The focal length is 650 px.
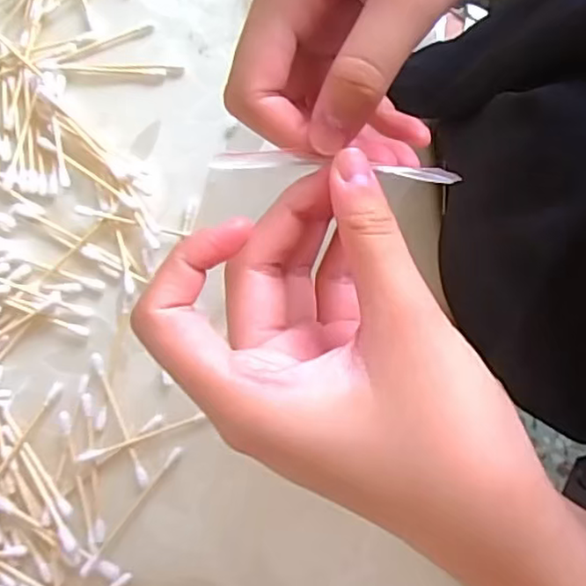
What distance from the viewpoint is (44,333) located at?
35.8 cm

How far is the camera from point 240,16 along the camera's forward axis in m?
0.353

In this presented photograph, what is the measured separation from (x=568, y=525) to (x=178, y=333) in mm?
110

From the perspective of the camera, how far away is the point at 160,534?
348 mm

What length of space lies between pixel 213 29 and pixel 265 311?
0.221 meters

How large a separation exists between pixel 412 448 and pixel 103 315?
231 millimetres

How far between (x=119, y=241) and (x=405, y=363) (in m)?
0.226

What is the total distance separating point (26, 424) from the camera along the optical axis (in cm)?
36.0

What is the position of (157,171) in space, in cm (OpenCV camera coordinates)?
(-7.2, -6.7, 35.3)

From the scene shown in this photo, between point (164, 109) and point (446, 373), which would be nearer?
point (446, 373)

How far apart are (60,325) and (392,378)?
23.7 cm

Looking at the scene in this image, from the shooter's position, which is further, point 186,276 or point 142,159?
point 142,159

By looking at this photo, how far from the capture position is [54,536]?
34.6 centimetres

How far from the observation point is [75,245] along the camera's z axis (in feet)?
1.164

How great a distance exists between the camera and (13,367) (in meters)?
0.361

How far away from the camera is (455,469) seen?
0.525ft

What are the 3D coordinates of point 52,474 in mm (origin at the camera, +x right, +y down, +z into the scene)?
(-116, 85, 353)

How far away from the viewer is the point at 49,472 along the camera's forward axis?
13.90 inches

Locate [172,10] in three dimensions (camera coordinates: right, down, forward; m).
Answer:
(-0.068, -0.160, 0.355)

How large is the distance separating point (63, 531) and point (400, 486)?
23.0 centimetres
